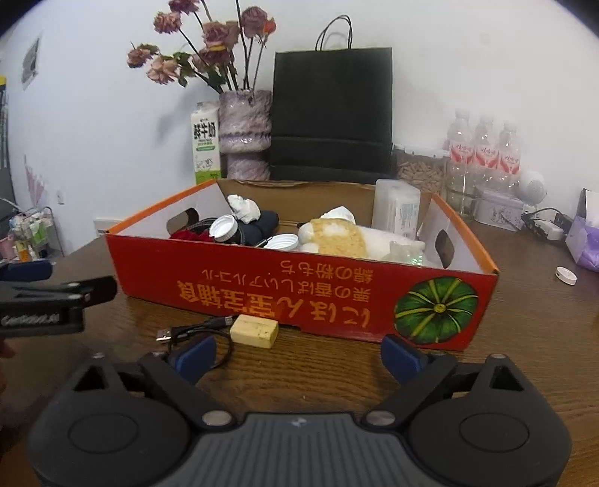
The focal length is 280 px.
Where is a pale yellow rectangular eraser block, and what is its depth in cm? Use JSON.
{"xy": [255, 329], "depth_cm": 20.2}
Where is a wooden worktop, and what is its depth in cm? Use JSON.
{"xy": [524, 318], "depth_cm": 21.8}
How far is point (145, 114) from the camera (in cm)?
73.9
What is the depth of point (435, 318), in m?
0.18
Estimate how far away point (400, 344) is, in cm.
11.6
